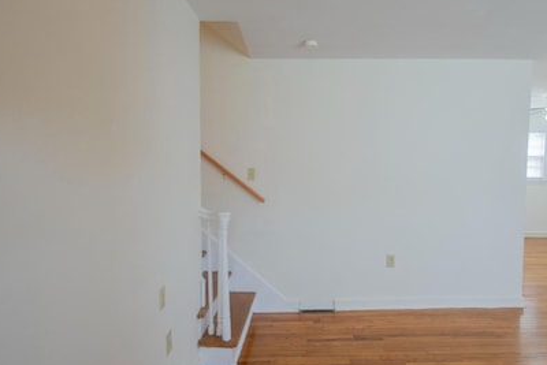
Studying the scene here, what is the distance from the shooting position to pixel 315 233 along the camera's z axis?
3314mm

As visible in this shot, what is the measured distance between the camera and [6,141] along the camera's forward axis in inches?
33.5

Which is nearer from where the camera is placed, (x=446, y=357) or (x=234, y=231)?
(x=446, y=357)

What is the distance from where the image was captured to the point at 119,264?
53.8 inches

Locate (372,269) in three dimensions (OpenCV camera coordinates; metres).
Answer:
(0.96, 0.84, 3.28)

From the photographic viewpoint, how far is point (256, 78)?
10.8 feet

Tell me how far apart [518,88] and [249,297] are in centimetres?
311

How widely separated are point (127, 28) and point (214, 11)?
1.00m

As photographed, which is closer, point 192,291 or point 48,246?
point 48,246

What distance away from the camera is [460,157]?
320 centimetres

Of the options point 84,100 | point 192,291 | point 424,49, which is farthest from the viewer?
point 424,49

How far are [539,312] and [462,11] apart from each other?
2791mm

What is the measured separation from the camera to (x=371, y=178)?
10.7 feet

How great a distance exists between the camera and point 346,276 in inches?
130

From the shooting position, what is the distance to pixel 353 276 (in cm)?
329

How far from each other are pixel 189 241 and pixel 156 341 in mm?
658

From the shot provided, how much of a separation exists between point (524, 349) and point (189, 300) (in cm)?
245

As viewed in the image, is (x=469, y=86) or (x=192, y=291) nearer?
(x=192, y=291)

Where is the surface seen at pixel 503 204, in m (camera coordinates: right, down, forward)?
(2.21, 0.21, 3.18)

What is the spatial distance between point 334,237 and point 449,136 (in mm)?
1438

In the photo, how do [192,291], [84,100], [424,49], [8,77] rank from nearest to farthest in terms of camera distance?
1. [8,77]
2. [84,100]
3. [192,291]
4. [424,49]

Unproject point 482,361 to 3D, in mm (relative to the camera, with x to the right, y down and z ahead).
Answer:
(1465, 1252, 2313)

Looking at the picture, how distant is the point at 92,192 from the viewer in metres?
1.19
